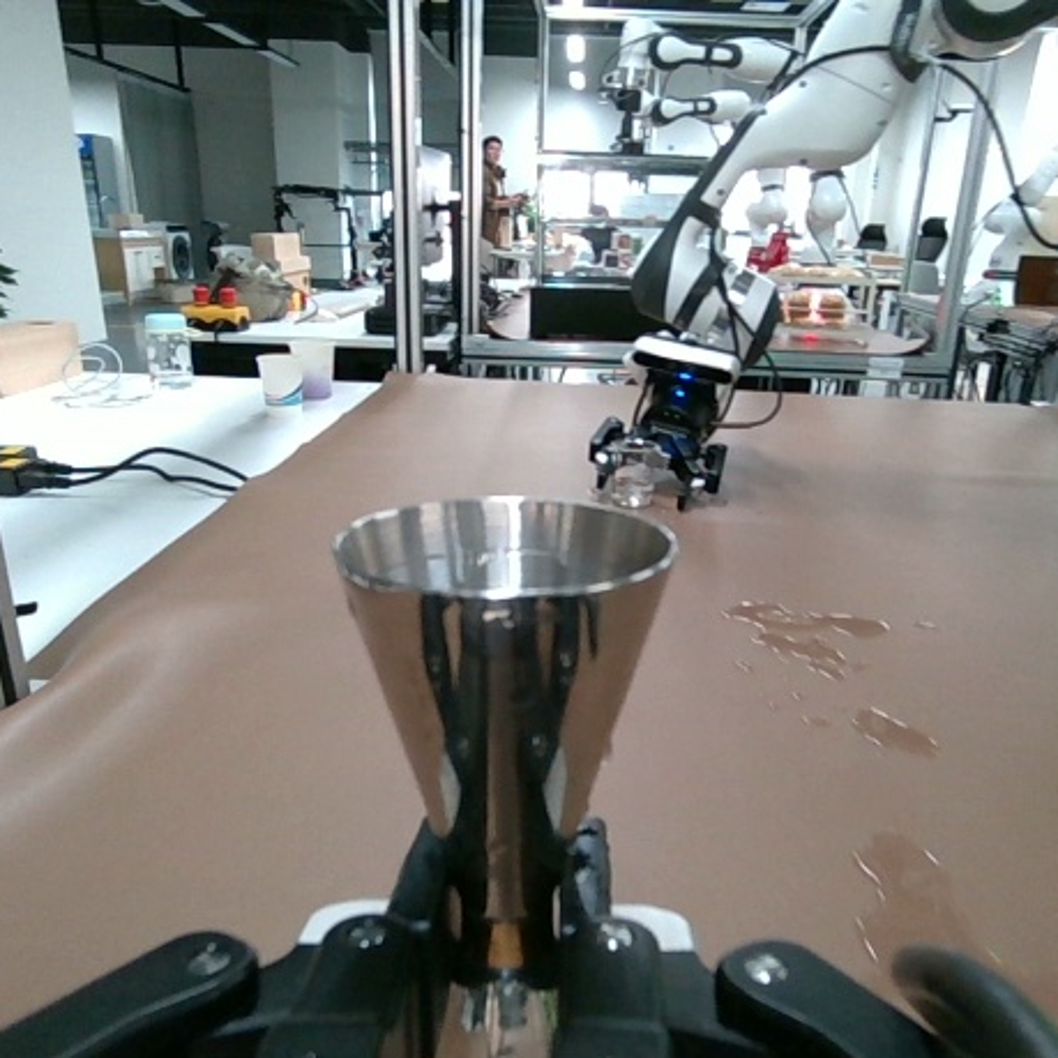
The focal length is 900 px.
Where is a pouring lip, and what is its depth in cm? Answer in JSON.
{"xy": [372, 582], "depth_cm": 9.8}
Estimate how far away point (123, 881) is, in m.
0.392
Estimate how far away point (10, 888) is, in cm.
38.5
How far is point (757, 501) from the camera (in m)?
0.972
